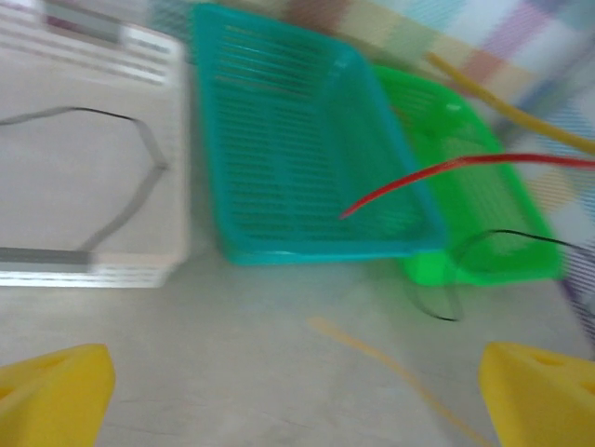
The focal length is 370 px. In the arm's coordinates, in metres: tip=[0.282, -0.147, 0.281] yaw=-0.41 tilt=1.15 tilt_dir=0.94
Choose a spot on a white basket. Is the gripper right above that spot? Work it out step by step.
White basket: at (72, 168)
Where the gripper would land: below the picture
Gap right in the picture ≈ -0.130 m
Gap up in the picture ≈ 0.243 m
Picture right, in the arm's axes = (cos(yaw), sin(yaw)) = (cos(-0.41), sin(-0.41)) = (0.917, -0.399)
Picture up, in the arm's axes = (-sin(yaw), cos(yaw)) = (0.399, 0.917)
Move = gap right × picture right + gap up × picture up = -0.130 × (0.917, -0.399) + 0.243 × (0.399, 0.917) = (-0.022, 0.275) m
Goal = tip + move = (0.282, -0.147) + (-0.022, 0.275) = (0.260, 0.128) m
Length of the move = √((-0.022)² + 0.275²) = 0.276 m
Lined up (within 0.02 m)? 0.276 ≥ 0.02, so no
